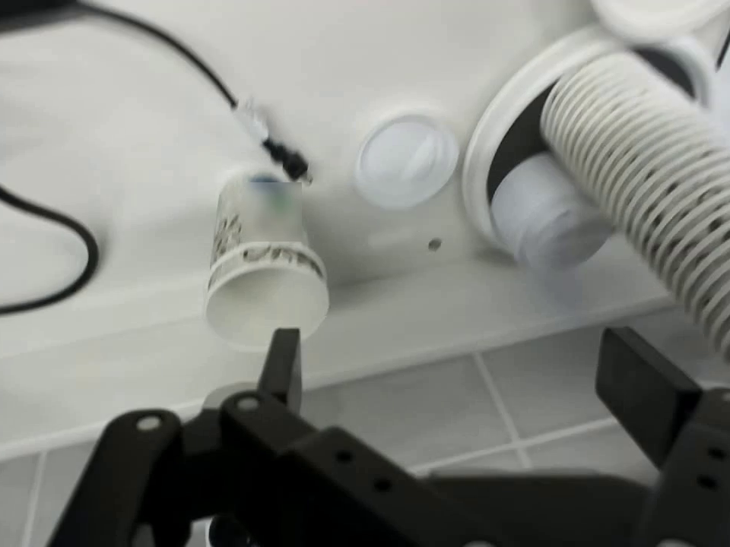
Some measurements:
What's the range from the camera to point 336,231?
Answer:
Point 336,231 sits 0.523 m from the camera.
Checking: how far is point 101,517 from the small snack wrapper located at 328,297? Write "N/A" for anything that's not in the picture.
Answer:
N/A
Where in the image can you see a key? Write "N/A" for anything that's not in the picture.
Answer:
N/A
Point 579,111 from point 66,295, distance?
Answer:
The estimated distance from point 66,295 to point 579,111 is 0.457 m.
ribbed cup column visible?
Answer:
yes
